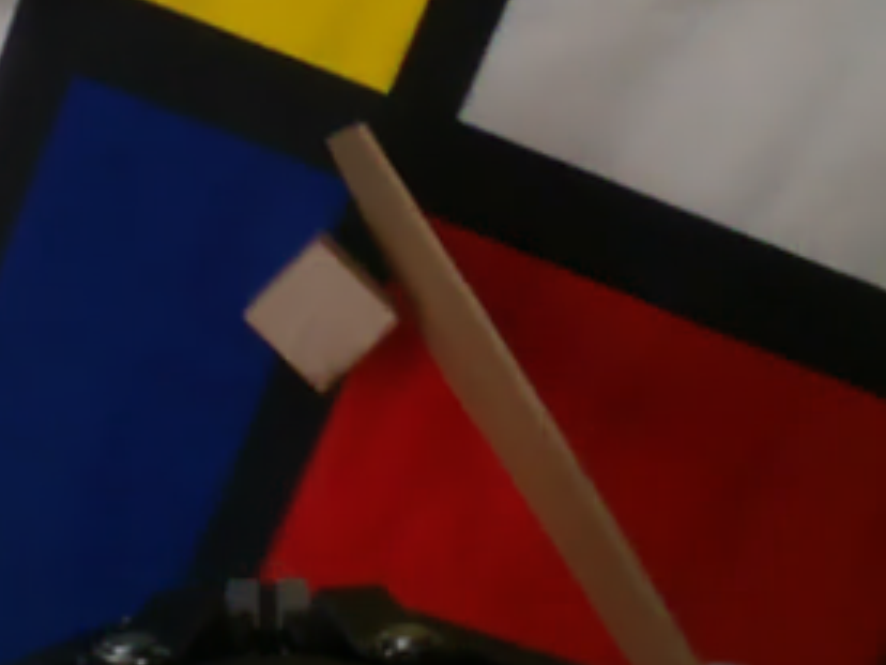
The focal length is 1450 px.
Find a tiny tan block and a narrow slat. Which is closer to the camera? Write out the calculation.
Tiny tan block: pixel (325, 313), depth ≈ 37.2 cm
Narrow slat: pixel (505, 396), depth ≈ 33.5 cm
Comparison: 33.5 < 37.2
Closer to the camera: narrow slat
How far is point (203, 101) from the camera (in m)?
0.395
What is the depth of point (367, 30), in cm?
39.0
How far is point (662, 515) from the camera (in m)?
0.400
